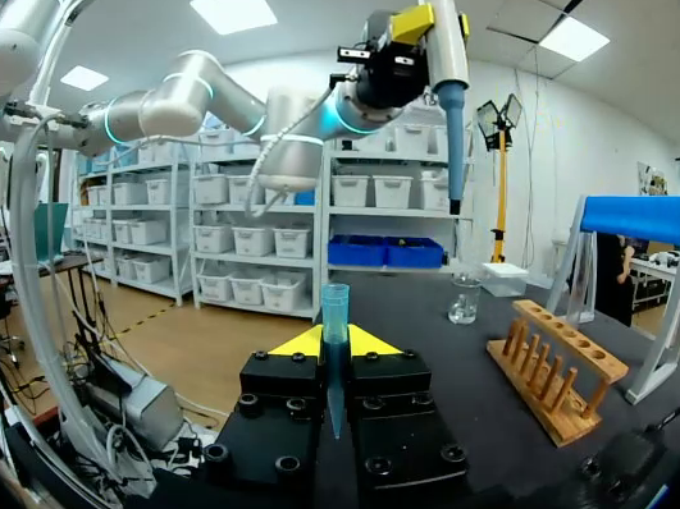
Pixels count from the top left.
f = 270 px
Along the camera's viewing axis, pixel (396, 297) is 0.67 m out.
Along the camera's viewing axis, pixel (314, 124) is 0.38 m out.
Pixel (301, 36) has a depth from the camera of 1.96 m.
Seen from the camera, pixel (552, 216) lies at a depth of 2.21 m.
